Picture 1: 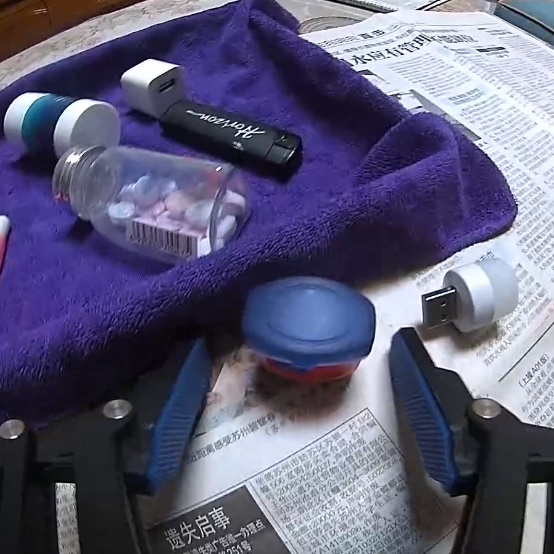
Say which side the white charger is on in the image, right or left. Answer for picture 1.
left
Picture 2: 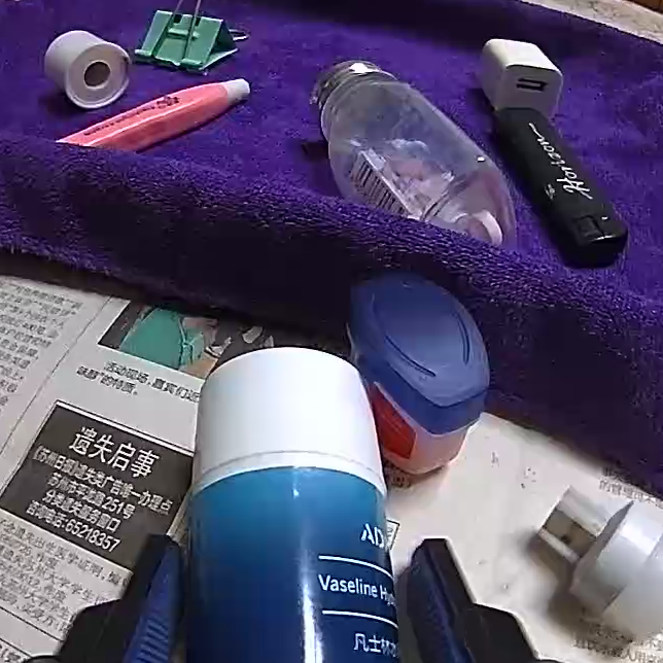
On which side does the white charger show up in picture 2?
right
